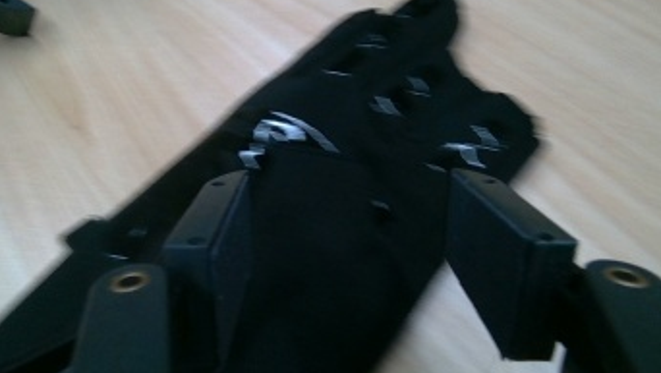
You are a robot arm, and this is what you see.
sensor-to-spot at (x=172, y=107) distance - 6.6 in
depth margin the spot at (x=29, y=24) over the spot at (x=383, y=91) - 1.0 in
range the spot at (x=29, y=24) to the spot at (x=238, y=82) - 4.1 in
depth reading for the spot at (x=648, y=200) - 5.9 in
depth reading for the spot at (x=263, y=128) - 6.0 in
